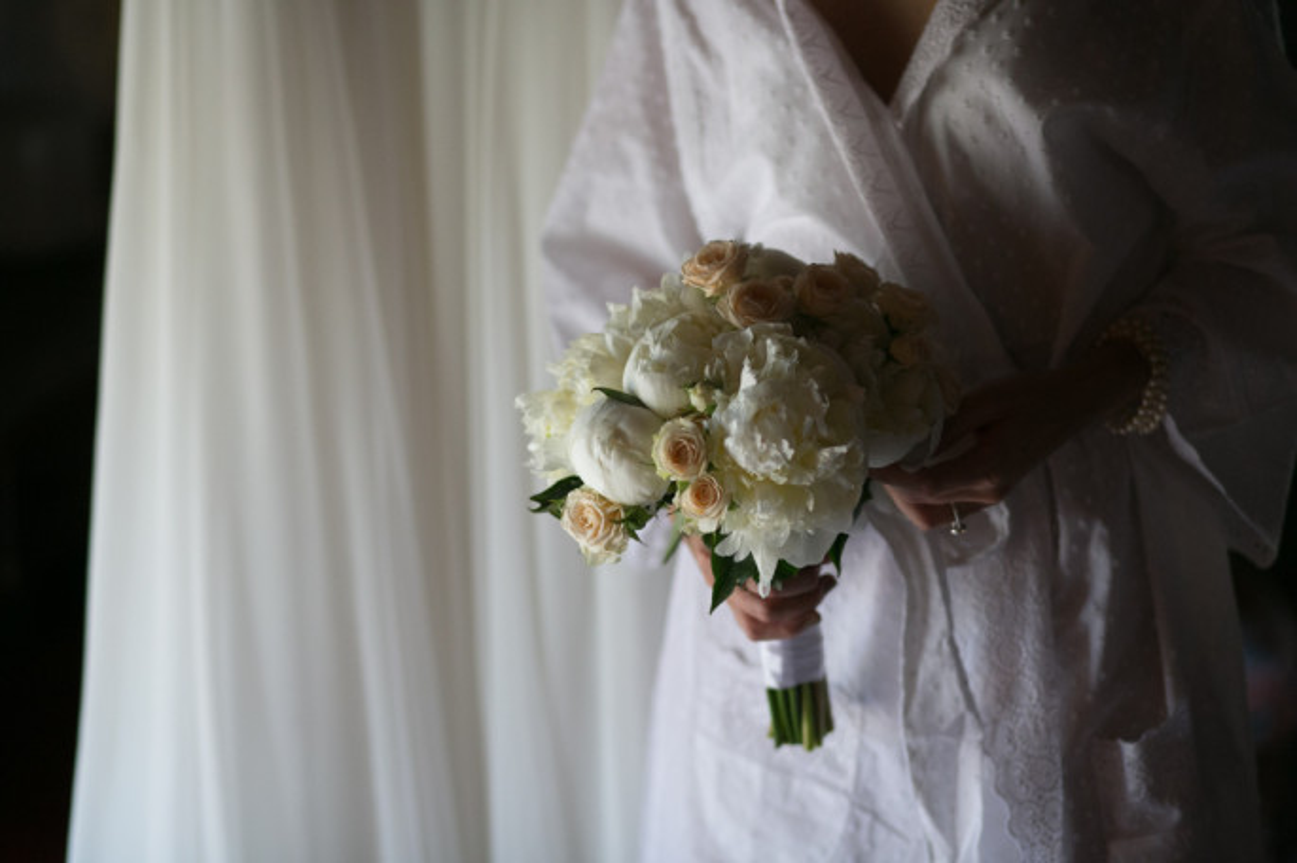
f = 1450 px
> With the gripper opened to 14 cm, will the white peony @ (616, 451) fit between the fingers?
Yes
> What is the maximum extent of the pearl bracelet in centimetres? Leave out the unit.
7.8
> Quick one: is the bridal bouquet under 52 cm wide?
Yes
> I need to know which of the white peony @ (616, 451) and the pearl bracelet is farther from the camera.
pearl bracelet
> how long is the cream rose @ (595, 527)
In centimetres, please. Leave out the unit.
4.3
